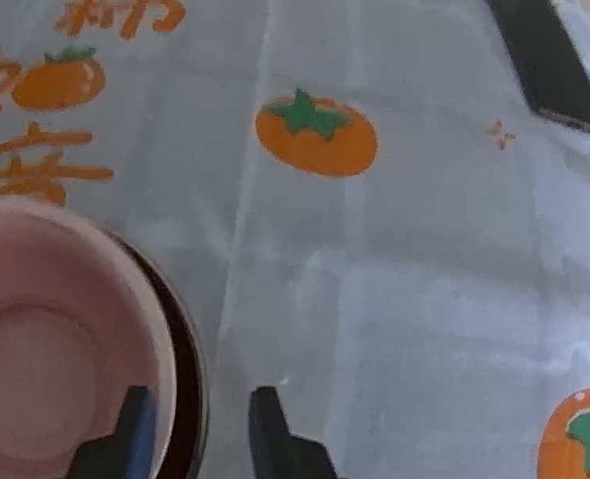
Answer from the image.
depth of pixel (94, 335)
16.6 cm.
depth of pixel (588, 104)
30.0 cm.
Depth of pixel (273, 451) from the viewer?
8.8 cm.
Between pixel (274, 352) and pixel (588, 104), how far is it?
29.3 cm.
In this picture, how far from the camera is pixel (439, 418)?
19.6 cm.
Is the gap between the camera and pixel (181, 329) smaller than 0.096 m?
No.
